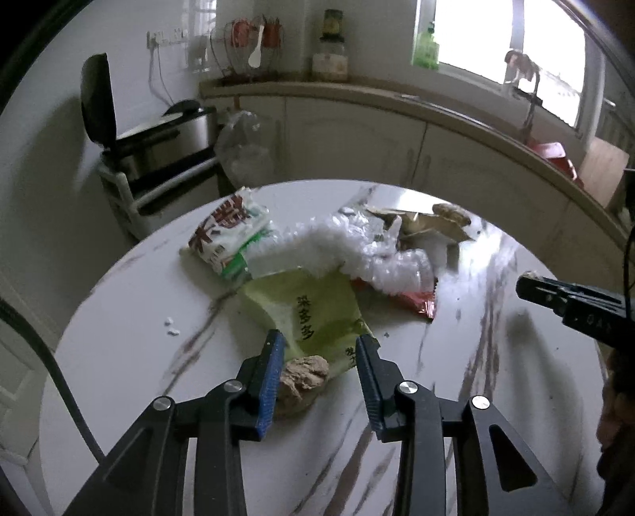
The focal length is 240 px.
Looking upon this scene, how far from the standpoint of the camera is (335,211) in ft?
0.93

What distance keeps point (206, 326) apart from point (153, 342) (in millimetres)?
49

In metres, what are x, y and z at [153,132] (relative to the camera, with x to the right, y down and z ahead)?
(-0.438, -0.378, 0.485)

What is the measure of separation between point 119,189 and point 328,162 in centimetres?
63.9

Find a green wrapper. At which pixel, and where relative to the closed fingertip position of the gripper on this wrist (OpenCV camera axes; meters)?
(313, 310), offset (-0.003, -0.010, 0.039)

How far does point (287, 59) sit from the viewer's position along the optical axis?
32.42 inches

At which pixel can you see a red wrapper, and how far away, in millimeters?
[417, 301], 188 millimeters

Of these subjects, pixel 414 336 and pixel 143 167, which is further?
pixel 143 167

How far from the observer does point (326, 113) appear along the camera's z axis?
62.1cm

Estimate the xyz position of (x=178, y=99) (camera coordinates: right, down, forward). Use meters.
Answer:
(-0.537, -0.672, 0.682)

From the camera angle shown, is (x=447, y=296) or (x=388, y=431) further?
(x=447, y=296)

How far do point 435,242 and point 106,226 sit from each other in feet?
3.28

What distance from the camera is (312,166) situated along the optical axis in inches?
30.23

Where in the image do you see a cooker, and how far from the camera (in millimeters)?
(158, 146), 510 millimeters

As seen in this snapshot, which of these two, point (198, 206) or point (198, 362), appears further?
point (198, 206)

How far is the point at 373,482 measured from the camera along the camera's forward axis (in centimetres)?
11.0

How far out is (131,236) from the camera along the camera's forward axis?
30.86 inches

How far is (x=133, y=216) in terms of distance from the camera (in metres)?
0.59

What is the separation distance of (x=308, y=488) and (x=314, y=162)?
80.5 centimetres

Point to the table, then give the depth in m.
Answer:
[118, 357], 0.148 m

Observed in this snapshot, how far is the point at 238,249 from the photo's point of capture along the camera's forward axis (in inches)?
7.88
